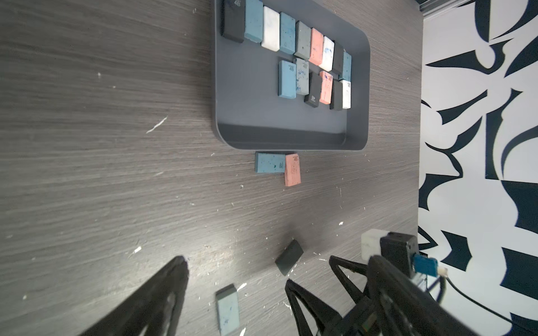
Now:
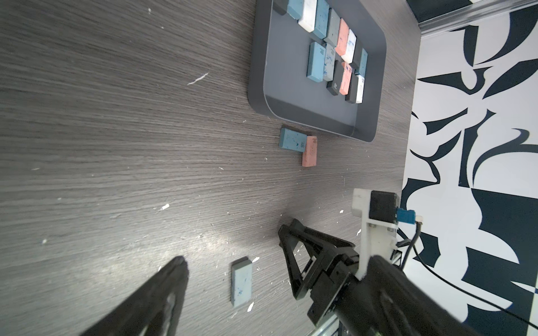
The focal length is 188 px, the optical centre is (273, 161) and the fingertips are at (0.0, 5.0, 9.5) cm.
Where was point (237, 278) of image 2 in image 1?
[221, 308]
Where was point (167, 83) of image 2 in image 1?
[125, 136]
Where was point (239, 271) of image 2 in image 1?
[222, 301]
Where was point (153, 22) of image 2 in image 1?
[104, 84]
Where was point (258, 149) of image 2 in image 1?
[231, 178]
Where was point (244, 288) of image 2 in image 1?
[230, 317]
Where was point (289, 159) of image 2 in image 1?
[268, 181]
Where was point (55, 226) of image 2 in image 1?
[32, 282]
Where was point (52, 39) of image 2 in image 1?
[11, 123]
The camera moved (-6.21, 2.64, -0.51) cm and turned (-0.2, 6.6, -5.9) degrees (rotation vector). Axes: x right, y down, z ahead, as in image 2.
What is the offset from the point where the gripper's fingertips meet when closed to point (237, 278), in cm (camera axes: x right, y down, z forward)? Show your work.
Match in image 1: (221, 308)
Lens distortion: small
Corrected for the turn = (221, 308) rotated by (0.2, -6.6, 5.9) degrees = (181, 306)
Shift in x = 181 − 237 = -56 px
Pixels from centre = 181 − 273 = -92 px
Depth = (focal length × move right − pixels from centre × move ahead) ÷ shift = (188 × (-6.21) − (-92) × (-0.51)) ÷ (-56) = (-1167.48 − 46.92) ÷ (-56) = -1214.4 ÷ (-56) = 21.7 cm
Right of the camera ≈ -4.2 cm
Down from the camera ≈ 12.6 cm
Offset = (right, down, depth) − fingertips = (-4.2, 12.6, 21.7) − (0.0, 5.0, 9.5) = (-4.2, 7.6, 12.2) cm
If I closed now, would that point be between the fingertips? no
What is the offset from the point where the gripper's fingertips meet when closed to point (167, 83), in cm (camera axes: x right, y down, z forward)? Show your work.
Match in image 1: (125, 136)
Lens distortion: small
Corrected for the turn = (125, 136) rotated by (0.2, -6.6, 5.9) degrees = (90, 115)
Shift in x = 90 − 167 = -77 px
Pixels from centre = 90 − 273 = -183 px
Depth = (focal length × move right − pixels from centre × move ahead) ÷ shift = (188 × (-6.21) − (-183) × (-0.51)) ÷ (-77) = (-1167.48 − 93.33) ÷ (-77) = -1260.81 ÷ (-77) = 16.4 cm
Right of the camera ≈ -9.3 cm
Down from the camera ≈ -6.5 cm
Offset = (right, down, depth) − fingertips = (-9.3, -6.5, 16.4) − (0.0, 5.0, 9.5) = (-9.3, -11.5, 6.9) cm
If I closed now, would that point be between the fingertips? no
